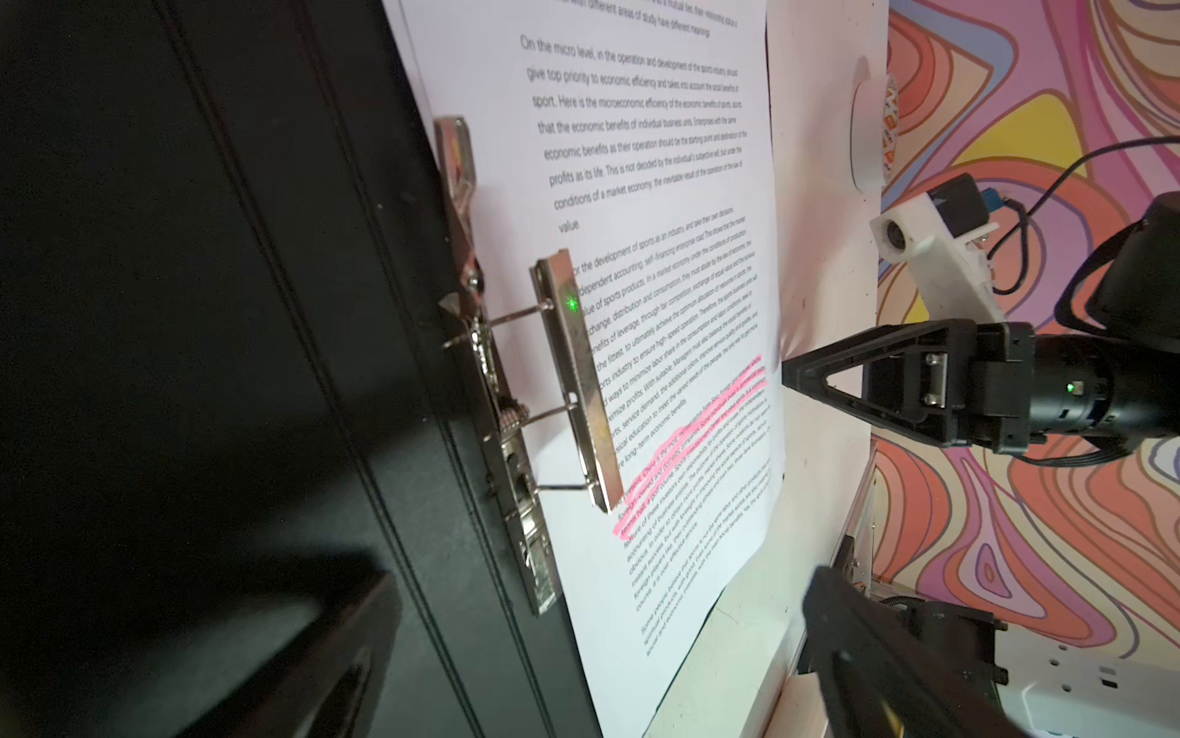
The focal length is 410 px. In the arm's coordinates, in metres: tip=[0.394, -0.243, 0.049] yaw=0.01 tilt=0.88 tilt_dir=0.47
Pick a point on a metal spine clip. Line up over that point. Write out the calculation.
Metal spine clip: at (501, 413)
Where the gripper would land: (491, 539)
Gap right in the picture ≈ 0.000 m
Gap up in the picture ≈ 0.036 m
Picture right, in the arm's axes = (cos(yaw), sin(yaw)) = (cos(0.01), sin(0.01)) = (1.000, 0.010)
Picture up, in the arm's axes = (-sin(yaw), cos(yaw)) = (-0.010, 1.000)
Move = gap right * picture right + gap up * picture up = 0.000 * (1.000, 0.010) + 0.036 * (-0.010, 1.000) = (0.000, 0.036) m
Goal = tip + move = (0.394, -0.243) + (0.000, 0.036) = (0.394, -0.207) m
Distance to move = sqrt(0.000^2 + 0.036^2) = 0.036 m
Lined up already (within 0.02 m)? 0.036 >= 0.02, so no
